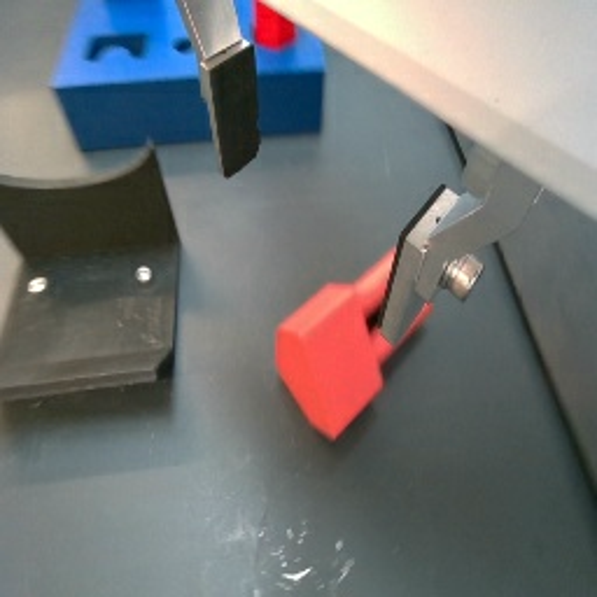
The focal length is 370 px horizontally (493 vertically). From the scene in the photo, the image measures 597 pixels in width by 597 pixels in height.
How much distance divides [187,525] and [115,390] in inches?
3.29

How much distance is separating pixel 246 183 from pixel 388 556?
0.238m

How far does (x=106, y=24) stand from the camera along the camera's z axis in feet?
1.098

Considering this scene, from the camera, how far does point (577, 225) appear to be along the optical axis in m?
0.242

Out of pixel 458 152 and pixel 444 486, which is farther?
pixel 458 152

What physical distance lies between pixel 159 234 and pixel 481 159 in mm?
234

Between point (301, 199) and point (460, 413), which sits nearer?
point (460, 413)

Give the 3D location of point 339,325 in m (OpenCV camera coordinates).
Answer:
(0.026, 0.011, 0.202)

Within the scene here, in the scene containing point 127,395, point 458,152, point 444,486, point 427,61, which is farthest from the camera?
point 458,152

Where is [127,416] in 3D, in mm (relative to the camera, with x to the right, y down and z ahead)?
(-105, 56, 231)

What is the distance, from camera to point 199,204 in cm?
30.8

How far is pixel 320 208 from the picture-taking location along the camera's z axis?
0.307m

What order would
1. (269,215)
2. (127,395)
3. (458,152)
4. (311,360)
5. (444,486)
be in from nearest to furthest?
(311,360) → (444,486) → (127,395) → (269,215) → (458,152)

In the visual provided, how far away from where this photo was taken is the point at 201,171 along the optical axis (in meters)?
0.325

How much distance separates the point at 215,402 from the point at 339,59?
31.6 centimetres

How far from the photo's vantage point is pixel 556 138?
0.198 ft

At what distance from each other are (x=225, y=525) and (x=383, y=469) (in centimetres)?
9.6

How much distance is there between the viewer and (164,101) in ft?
1.025

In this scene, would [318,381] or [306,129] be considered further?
[306,129]

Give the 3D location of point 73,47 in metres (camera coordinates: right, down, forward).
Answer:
(-0.193, -0.166, 0.318)

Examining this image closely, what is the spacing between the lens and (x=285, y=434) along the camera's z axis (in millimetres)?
227

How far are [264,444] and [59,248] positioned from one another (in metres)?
0.190

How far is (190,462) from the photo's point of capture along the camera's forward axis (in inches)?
8.64
